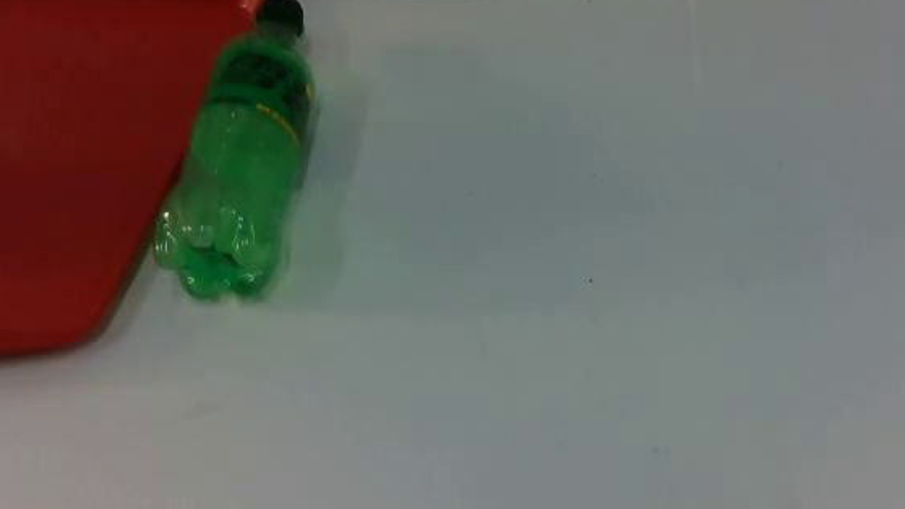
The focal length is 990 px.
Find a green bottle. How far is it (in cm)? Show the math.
Location: (221, 219)
Opposite edges: (192, 135), (303, 159)
Apparent span = √((303 − 192)² + (159 − 135)²) = 114 px
Physical span ≈ 6.2 cm
Distance = focal length × physical span / apparent span = 990 × 6.2 / 114 = 53.8 cm
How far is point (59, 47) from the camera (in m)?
0.692
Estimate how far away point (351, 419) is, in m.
0.481
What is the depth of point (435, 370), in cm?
49.9
